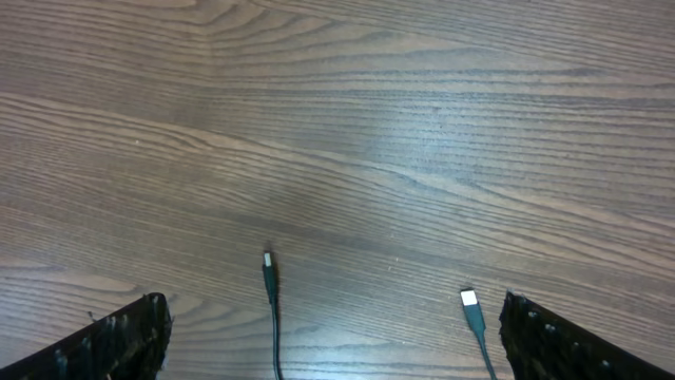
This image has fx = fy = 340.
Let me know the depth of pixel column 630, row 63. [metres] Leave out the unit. 0.301
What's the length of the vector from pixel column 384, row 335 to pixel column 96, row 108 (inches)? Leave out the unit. 13.9
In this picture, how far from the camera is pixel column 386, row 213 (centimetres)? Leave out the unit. 31.8
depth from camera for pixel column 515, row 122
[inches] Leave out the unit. 12.1
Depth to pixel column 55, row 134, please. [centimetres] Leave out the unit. 33.2
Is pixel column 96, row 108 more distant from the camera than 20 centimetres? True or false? True.
